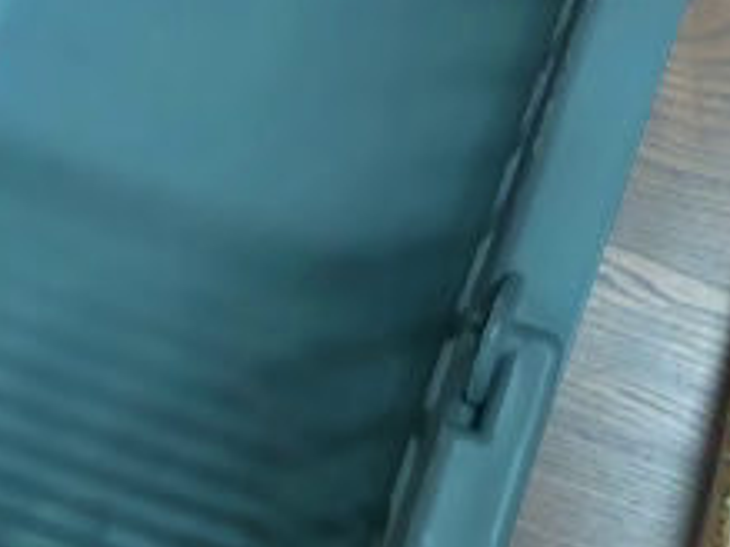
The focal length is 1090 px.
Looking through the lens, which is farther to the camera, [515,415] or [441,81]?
[441,81]

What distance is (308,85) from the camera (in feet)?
1.451

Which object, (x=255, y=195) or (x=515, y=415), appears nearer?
(x=515, y=415)

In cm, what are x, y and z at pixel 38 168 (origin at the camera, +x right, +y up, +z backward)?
(-12.6, 4.2, -45.3)

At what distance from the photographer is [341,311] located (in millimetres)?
431

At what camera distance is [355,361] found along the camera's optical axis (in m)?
0.429

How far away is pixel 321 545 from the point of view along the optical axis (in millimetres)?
422

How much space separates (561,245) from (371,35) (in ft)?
0.936

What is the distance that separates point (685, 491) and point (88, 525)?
232 mm

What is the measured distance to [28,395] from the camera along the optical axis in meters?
0.444

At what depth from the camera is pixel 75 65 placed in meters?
0.456

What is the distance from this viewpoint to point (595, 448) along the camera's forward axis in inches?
17.10

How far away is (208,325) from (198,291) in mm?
14

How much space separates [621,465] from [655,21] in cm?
28.8

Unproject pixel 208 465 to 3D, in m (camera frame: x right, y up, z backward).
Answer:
(-0.058, -0.073, -0.432)

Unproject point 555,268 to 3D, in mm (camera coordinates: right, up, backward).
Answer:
(31, 1, -172)

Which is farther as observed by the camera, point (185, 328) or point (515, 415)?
point (185, 328)

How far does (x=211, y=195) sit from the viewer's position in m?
0.443

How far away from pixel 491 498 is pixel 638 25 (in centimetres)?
8.1

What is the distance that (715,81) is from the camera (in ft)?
1.461

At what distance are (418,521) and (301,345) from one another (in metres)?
0.267
